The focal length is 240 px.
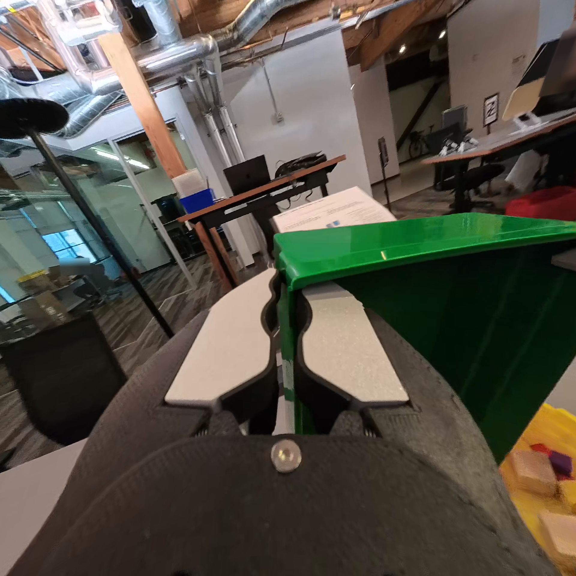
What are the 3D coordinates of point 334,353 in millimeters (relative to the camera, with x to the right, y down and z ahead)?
(15, 21, 76)

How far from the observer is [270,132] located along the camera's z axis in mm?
4130

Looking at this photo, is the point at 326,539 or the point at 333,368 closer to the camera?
the point at 326,539

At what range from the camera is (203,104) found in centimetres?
342.9

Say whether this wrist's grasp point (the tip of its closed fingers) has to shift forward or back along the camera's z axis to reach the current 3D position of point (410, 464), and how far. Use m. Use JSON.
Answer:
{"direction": "back", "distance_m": 0.095}

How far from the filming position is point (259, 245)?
15.487ft

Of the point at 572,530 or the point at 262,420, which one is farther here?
the point at 262,420

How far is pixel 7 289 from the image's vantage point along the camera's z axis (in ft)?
15.44

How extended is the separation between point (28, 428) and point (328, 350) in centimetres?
342.3

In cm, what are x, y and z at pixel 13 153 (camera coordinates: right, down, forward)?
(-321.1, -157.8, 282.9)

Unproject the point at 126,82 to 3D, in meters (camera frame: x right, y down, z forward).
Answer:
(-1.416, -1.808, 2.122)

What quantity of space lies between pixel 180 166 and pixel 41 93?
1.61 metres

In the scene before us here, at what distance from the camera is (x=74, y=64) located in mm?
2152

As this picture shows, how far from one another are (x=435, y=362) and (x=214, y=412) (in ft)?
0.91

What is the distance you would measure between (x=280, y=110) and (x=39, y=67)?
2994 mm

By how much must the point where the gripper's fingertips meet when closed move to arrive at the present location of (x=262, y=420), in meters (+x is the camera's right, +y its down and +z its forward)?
(-0.058, 0.317, 0.417)

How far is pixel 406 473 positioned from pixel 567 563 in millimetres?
470

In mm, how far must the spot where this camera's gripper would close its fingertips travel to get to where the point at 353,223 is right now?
544

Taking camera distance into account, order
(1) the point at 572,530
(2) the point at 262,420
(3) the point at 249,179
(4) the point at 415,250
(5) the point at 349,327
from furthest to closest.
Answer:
(3) the point at 249,179 → (2) the point at 262,420 → (1) the point at 572,530 → (4) the point at 415,250 → (5) the point at 349,327

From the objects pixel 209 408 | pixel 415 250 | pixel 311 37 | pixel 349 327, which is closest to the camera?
pixel 209 408

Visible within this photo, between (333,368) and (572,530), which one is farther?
(572,530)

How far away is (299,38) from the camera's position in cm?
366.4

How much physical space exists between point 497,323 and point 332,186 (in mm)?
4862

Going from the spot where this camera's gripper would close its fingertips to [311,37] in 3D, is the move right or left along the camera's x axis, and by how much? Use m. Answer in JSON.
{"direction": "right", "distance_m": 0.370}

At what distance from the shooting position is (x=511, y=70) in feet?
16.01

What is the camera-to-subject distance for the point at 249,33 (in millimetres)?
2698

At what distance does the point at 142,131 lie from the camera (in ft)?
10.85
